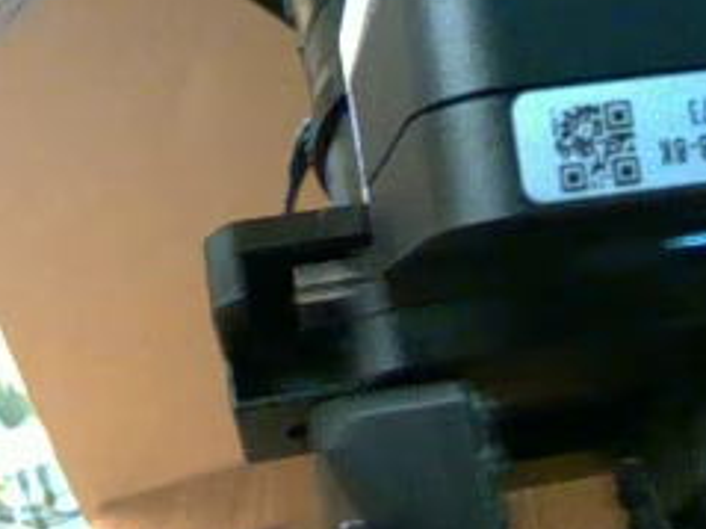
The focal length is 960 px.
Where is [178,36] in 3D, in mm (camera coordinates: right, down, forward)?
(-159, -206, 900)

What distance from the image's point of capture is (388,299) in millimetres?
130

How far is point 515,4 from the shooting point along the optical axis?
3.00 inches

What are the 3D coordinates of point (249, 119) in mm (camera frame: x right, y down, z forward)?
(-97, -135, 921)

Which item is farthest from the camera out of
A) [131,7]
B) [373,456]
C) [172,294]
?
[172,294]

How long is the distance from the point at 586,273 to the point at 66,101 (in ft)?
2.775

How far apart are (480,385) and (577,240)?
37 mm

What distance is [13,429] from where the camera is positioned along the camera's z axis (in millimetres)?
2558

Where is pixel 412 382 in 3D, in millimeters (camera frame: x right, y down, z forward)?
(8, 16, 131)

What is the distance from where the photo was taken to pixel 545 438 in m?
0.165

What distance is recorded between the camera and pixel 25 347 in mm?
964

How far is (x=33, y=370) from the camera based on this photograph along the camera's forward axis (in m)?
0.971

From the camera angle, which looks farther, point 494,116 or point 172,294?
point 172,294

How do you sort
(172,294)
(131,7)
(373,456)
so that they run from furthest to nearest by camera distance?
1. (172,294)
2. (131,7)
3. (373,456)

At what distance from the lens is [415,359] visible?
12.9 cm

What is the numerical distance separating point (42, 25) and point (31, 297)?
10.15 inches

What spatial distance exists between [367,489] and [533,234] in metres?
0.043

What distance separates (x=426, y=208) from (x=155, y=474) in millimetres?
960

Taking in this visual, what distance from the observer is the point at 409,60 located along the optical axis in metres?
0.093

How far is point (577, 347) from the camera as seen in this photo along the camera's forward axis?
0.129 m

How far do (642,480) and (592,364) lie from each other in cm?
3.3

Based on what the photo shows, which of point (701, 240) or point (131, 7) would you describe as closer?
point (701, 240)

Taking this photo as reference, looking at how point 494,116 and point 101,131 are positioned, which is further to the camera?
point 101,131
